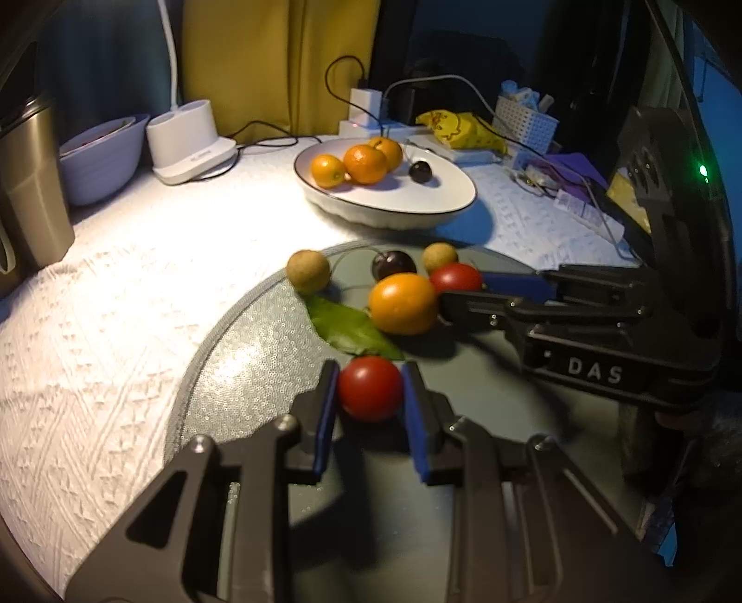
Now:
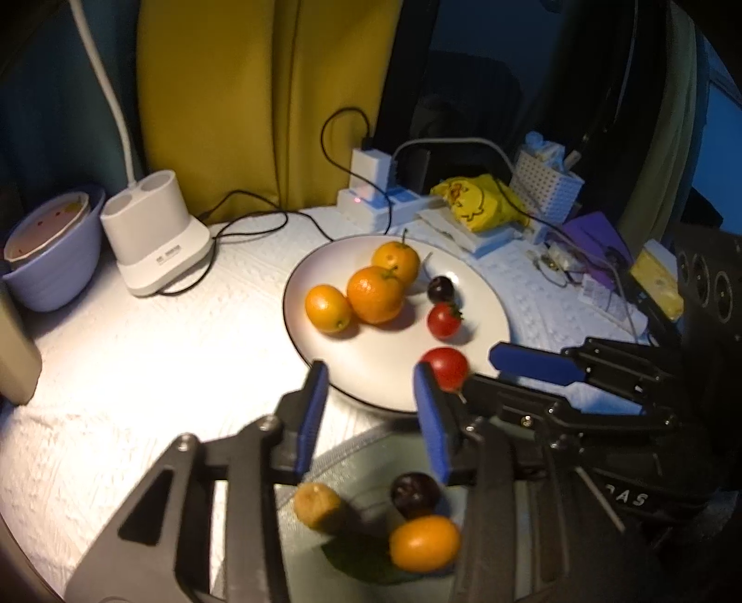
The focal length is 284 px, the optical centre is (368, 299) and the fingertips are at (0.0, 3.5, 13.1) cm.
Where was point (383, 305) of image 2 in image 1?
[370, 164]
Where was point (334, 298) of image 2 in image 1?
[333, 161]
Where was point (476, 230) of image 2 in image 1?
[455, 146]
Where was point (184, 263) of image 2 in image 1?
[213, 159]
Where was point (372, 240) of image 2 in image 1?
[365, 140]
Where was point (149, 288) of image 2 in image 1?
[182, 176]
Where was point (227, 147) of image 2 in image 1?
[252, 83]
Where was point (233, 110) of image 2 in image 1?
[258, 55]
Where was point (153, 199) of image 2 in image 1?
[191, 115]
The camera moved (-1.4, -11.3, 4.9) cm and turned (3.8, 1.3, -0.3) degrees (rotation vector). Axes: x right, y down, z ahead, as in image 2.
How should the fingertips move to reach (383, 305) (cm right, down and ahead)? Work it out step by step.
In image 1: (370, 164)
Lens distortion: too large to triangulate
Depth by eye ≈ 20.2 cm
Right of the camera = (x - centre x) * depth / focal length = (383 - 368) * 20.2 / 284 = 1.1 cm
Down from the camera = (y - centre y) * depth / focal length = (305 - 299) * 20.2 / 284 = 0.4 cm
From the fingertips = (right, down, depth) - fingertips = (1.1, 0.4, 20.2) - (0.0, 3.5, 13.1) = (1.1, -3.1, 7.1) cm
If I closed now, would that point be between the fingertips? no
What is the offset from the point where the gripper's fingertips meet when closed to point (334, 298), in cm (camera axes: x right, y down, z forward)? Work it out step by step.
In image 1: (333, 161)
Lens distortion: too large to triangulate
Depth by eye ≈ 19.7 cm
Right of the camera = (x - centre x) * depth / focal length = (334 - 368) * 19.7 / 284 = -2.4 cm
Down from the camera = (y - centre y) * depth / focal length = (298 - 299) * 19.7 / 284 = -0.1 cm
From the fingertips = (right, down, depth) - fingertips = (-2.4, -0.1, 19.7) - (0.0, 3.5, 13.1) = (-2.4, -3.6, 6.6) cm
If I closed now, would that point be between the fingertips? no
